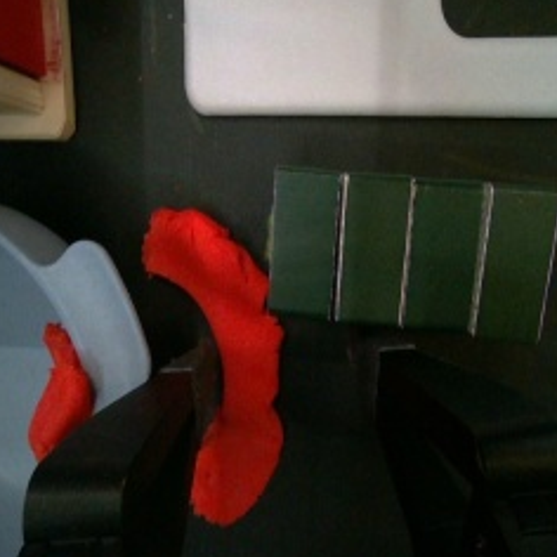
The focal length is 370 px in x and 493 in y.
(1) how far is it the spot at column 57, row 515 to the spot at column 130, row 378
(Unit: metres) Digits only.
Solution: 0.046
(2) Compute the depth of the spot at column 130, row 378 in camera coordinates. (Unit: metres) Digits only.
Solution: 0.112
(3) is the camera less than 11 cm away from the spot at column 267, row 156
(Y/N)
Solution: N
